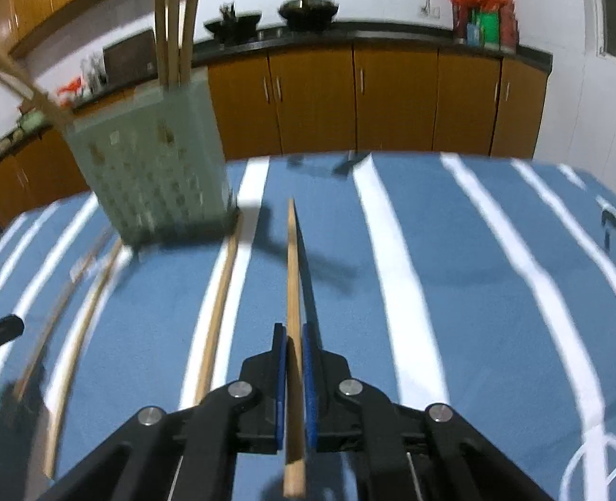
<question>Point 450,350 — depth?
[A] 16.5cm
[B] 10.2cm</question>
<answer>[A]</answer>
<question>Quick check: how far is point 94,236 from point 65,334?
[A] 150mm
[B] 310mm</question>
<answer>[A]</answer>
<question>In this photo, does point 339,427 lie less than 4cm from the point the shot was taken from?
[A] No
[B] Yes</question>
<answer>[A]</answer>
